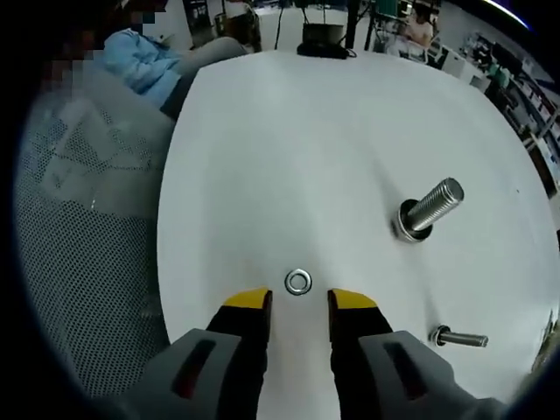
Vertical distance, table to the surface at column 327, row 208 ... 0 in
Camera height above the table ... 5 in
